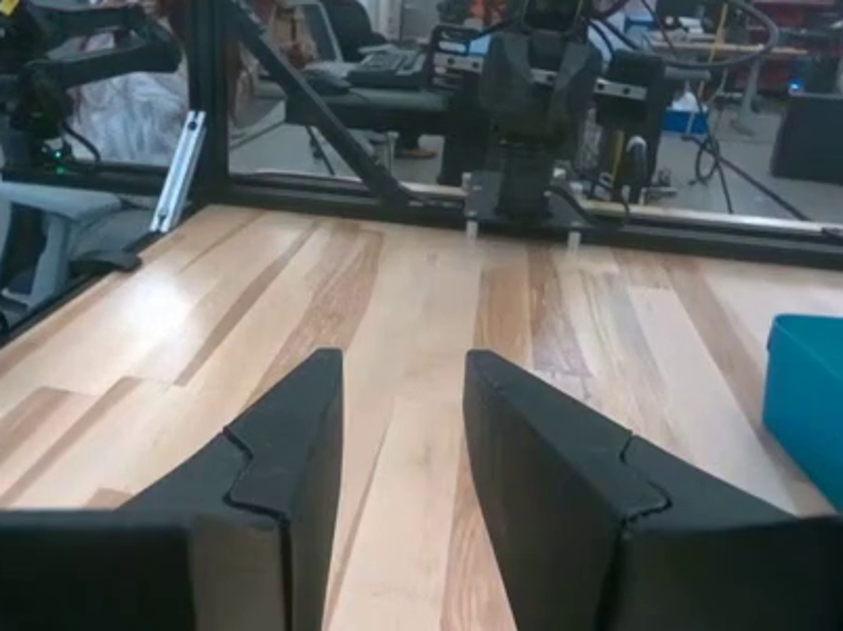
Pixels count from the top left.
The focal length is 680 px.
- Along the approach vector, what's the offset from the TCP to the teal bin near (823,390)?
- Along where the gripper points, the separation between its tips and the teal bin near (823,390) is 21.9 cm.
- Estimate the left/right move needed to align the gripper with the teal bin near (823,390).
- The lateral move that lines the hand up with the teal bin near (823,390) is 24.8 cm to the right.
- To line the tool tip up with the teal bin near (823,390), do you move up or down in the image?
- In the gripper's camera frame, the direction toward the teal bin near (823,390) is down.
